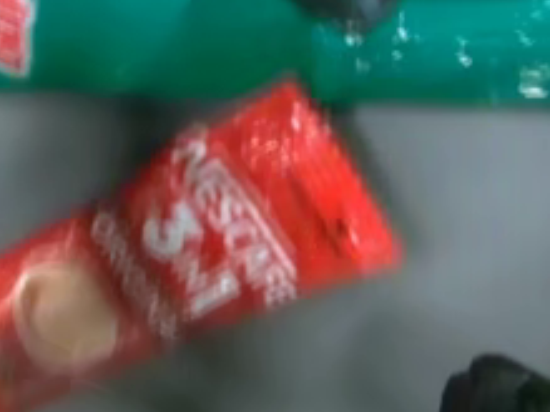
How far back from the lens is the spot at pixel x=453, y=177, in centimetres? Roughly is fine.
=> Estimated at 14 cm.
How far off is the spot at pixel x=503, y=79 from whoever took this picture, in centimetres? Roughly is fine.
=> Looks like 13 cm.
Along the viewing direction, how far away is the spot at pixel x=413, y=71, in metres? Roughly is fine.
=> Estimated at 0.13 m.
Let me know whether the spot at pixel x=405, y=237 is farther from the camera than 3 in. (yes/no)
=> yes
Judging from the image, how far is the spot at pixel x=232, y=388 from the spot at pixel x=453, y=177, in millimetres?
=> Straight line: 52 mm.
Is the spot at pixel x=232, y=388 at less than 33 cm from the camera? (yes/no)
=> yes
